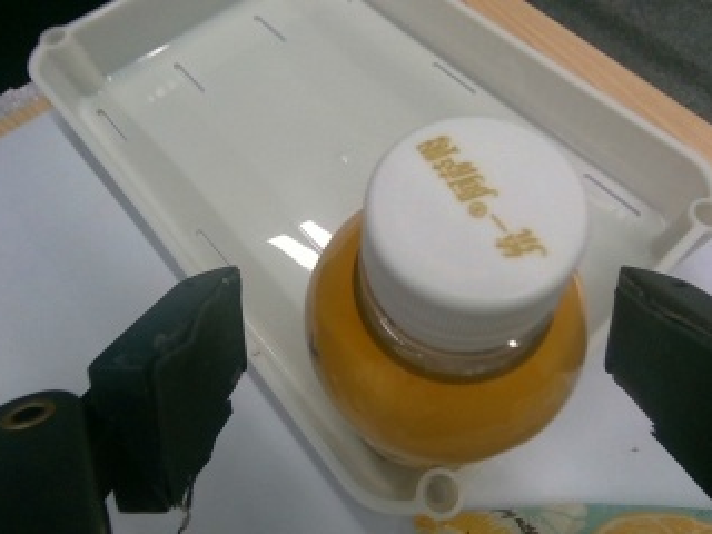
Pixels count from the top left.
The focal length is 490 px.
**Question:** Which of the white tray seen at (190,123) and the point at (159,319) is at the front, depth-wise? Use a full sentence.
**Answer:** Between the white tray seen at (190,123) and the point at (159,319), the one more in the foreground is the point at (159,319).

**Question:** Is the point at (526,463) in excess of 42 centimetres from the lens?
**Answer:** No

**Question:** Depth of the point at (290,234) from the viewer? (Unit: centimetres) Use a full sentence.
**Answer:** The point at (290,234) appears at a camera distance of 25.6 centimetres.

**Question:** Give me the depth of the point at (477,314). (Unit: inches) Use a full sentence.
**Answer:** In this image, the depth of the point at (477,314) is roughly 3.1 inches.

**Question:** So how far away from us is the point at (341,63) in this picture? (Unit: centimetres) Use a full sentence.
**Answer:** Measured from the camera, the point at (341,63) is 30.4 centimetres away.

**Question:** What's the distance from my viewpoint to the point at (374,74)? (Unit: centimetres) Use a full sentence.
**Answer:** The camera sees the point at (374,74) at a depth of 29.8 centimetres.

